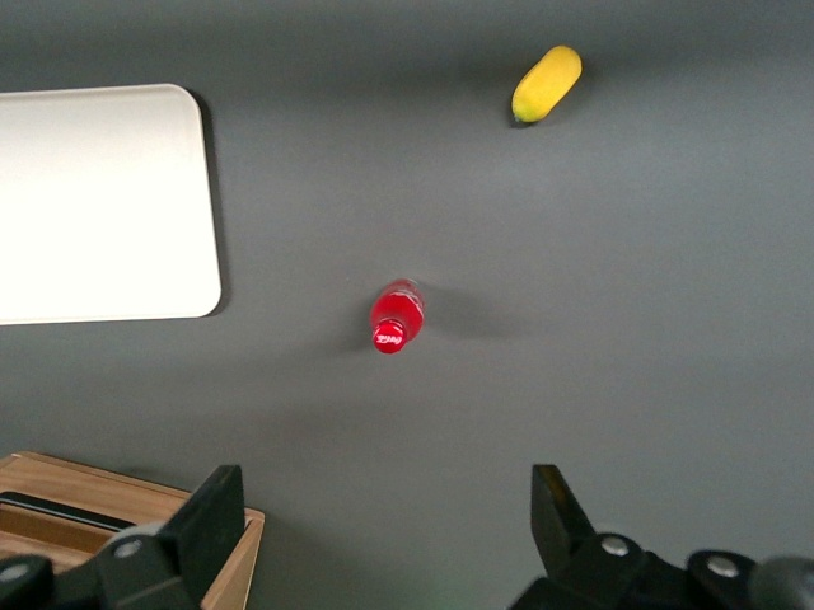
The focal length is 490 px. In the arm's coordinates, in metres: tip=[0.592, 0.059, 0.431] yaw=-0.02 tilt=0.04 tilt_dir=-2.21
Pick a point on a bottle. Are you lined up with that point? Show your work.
Bottle: pixel (397, 314)
Where the gripper would land: (413, 305)
Offset right in the image ≈ -0.012 m
Offset up in the image ≈ -0.002 m
Image right, in the arm's axes = (cos(yaw), sin(yaw)) = (cos(-0.02), sin(-0.02)) = (1.000, -0.020)
Image up, in the arm's axes = (-sin(yaw), cos(yaw)) = (0.020, 1.000)
Move = offset right · image right + offset up · image up = -0.012 · (1.000, -0.020) + (-0.002) · (0.020, 1.000) = (-0.012, -0.002) m
Goal = tip + move = (0.592, 0.059) + (-0.012, -0.002) = (0.580, 0.057) m
Distance to move = √((-0.012)² + (-0.002)²) = 0.012 m
Lined up (within 0.02 m)? 0.012 < 0.02, so yes
